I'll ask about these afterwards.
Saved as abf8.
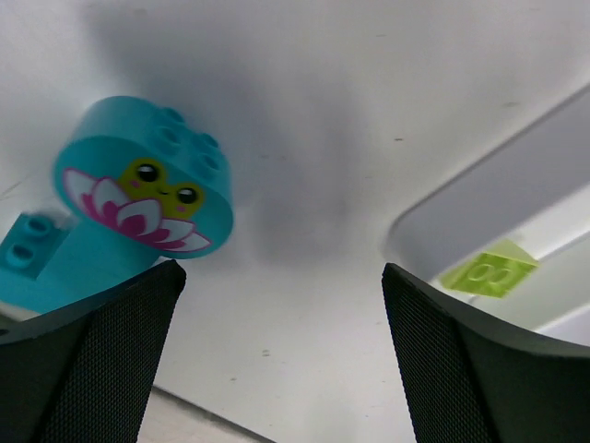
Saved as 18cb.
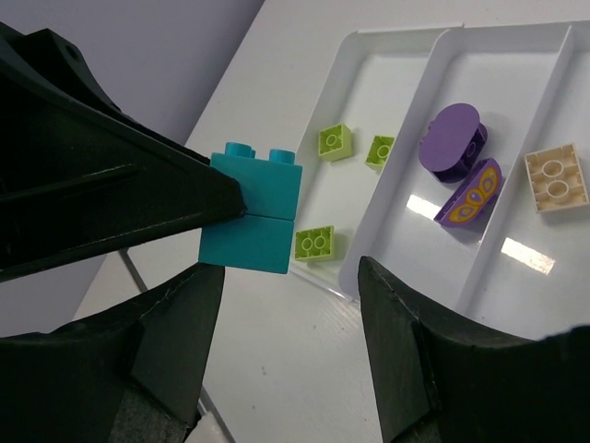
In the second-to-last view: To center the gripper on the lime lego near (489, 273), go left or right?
right
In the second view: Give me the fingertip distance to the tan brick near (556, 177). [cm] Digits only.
22.2
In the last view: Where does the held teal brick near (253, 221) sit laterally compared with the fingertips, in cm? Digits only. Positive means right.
-1.1
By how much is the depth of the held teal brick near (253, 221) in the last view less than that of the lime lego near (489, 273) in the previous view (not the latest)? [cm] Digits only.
7.3
